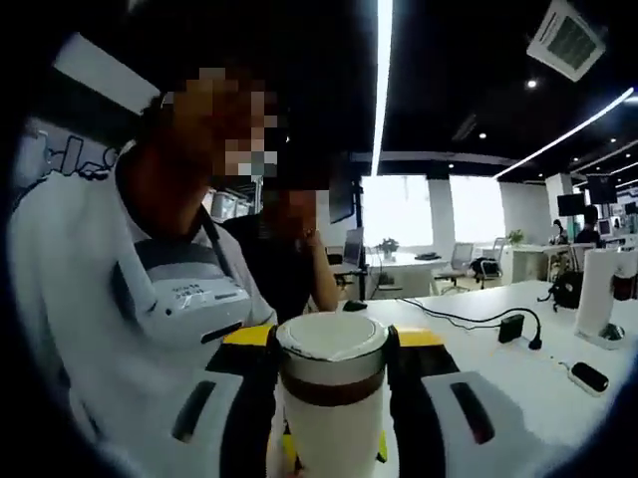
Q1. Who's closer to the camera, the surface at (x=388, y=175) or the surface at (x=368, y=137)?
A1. The surface at (x=368, y=137)

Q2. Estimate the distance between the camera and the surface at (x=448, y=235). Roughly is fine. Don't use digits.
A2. Four hundred fifty-three centimetres

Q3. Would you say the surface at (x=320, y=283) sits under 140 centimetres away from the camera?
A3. Yes

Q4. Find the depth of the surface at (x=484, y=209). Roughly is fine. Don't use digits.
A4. Four hundred thirty-five centimetres

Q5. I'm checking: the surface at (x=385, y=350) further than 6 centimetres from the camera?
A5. Yes

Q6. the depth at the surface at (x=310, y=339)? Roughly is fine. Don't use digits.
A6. Nine centimetres

